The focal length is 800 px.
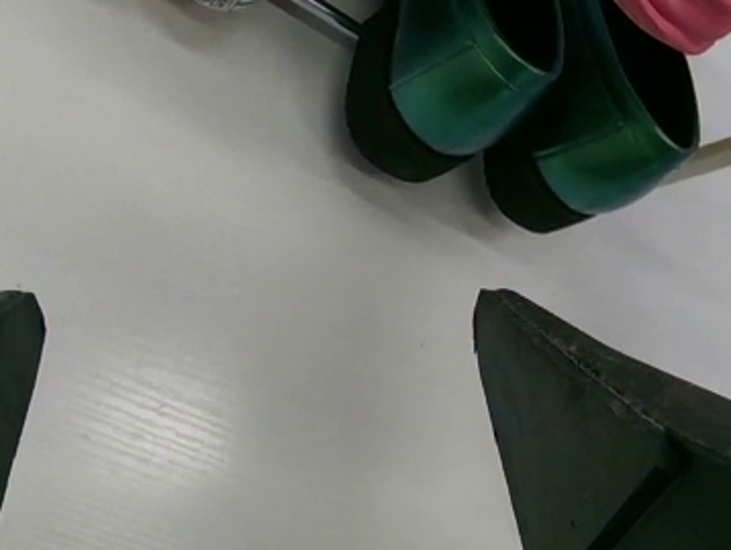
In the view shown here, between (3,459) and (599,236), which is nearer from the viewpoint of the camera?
(3,459)

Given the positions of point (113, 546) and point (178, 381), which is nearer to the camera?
point (113, 546)

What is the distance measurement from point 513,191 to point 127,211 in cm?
21.8

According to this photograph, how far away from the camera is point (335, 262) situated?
1.459 feet

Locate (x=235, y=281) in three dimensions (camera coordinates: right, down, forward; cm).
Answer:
(-6.7, 0.3, 40.6)

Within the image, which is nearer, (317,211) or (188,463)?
(188,463)

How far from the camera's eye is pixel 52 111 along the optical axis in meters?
0.363

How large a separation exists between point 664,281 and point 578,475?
0.546 meters

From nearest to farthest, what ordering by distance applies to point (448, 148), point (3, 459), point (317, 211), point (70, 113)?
point (3, 459), point (70, 113), point (448, 148), point (317, 211)

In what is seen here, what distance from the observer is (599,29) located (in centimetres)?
43.9

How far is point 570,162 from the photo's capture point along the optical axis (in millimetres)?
441

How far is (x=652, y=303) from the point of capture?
1.976 ft

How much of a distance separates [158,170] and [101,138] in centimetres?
3.2

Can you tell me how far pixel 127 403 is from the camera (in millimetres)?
362

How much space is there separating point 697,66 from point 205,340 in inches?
20.52

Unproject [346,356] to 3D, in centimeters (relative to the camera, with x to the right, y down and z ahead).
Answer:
(-1.1, 4.4, 43.7)

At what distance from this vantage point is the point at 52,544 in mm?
333

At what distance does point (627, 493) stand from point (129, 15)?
37.3 cm

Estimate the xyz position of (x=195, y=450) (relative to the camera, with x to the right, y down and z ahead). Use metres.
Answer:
(-0.081, 0.083, 0.378)

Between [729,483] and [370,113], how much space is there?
35.4 centimetres

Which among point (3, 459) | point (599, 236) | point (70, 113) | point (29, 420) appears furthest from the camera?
point (599, 236)

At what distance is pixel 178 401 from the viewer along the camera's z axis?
377 millimetres

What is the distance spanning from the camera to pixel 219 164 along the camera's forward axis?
412mm
